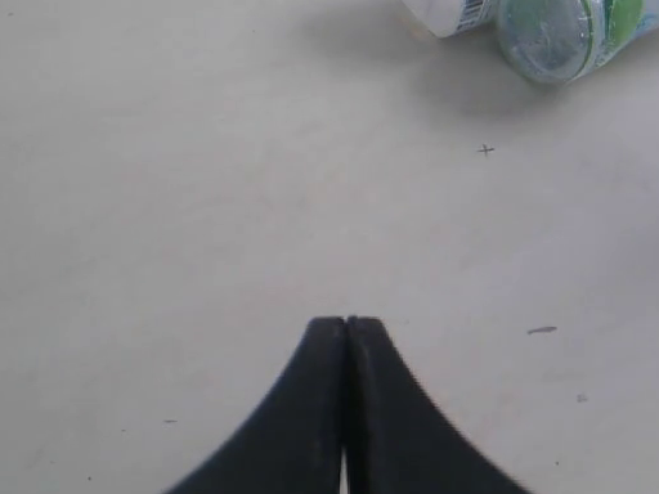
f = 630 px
distance camera to the plastic bottle located at [592, 5]	31.6 centimetres
farther item, the spot at [443, 408] vs the spot at [385, 68]	the spot at [385, 68]
the spot at [21, 198] ↔ the plastic bottle located at [592, 5] distance	30.1 centimetres
point-to-point distance the spot at [407, 220]–the spot at [443, 408]	9.3 centimetres
